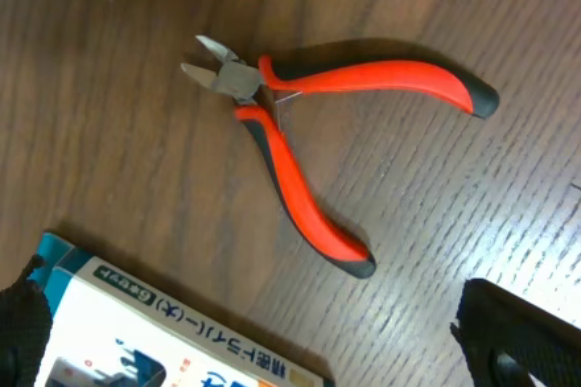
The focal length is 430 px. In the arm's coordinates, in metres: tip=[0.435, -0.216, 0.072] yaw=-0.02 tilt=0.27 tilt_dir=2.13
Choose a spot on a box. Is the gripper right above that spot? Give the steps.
Box: at (135, 346)
Spot straight below the gripper: (280, 205)
Offset right in the image ≈ -0.056 m
Offset up in the image ≈ -0.056 m
Image right, in the arm's axes = (cos(yaw), sin(yaw)) = (cos(-0.02), sin(-0.02)) = (1.000, -0.020)
Image up, in the arm's axes = (-sin(yaw), cos(yaw)) = (0.020, 1.000)
Move = offset right · image right + offset up · image up = -0.056 · (1.000, -0.020) + (-0.056) · (0.020, 1.000) = (-0.057, -0.055) m
Target = tip + move = (0.435, -0.216) + (-0.057, -0.055) = (0.378, -0.271) m
Distance to move = √((-0.057)² + (-0.055)²) = 0.079 m
Lined up (within 0.02 m)? 0.079 ≥ 0.02, so no
